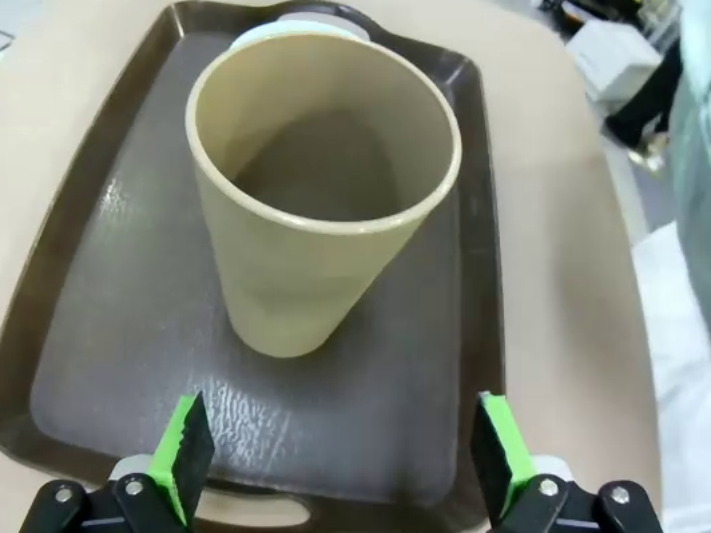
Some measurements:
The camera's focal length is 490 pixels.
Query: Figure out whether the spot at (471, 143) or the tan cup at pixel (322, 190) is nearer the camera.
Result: The tan cup at pixel (322, 190)
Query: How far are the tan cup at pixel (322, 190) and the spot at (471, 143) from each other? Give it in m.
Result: 0.178 m
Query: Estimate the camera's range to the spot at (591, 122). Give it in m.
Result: 0.442 m
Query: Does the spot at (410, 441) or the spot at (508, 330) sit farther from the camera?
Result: The spot at (508, 330)
